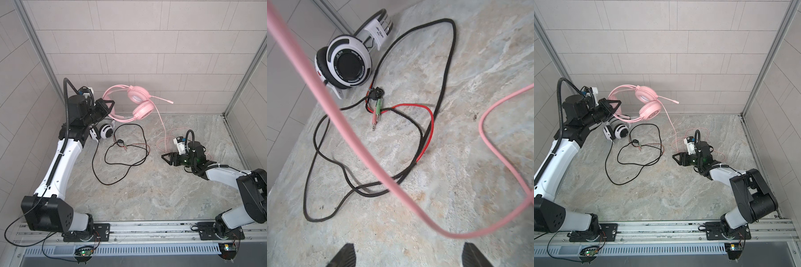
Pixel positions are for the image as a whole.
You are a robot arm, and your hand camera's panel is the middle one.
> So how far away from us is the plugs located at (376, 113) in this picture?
Approximately 32.6 cm.
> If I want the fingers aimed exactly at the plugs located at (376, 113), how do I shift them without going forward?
That's 5.6 cm left and 1.2 cm up.
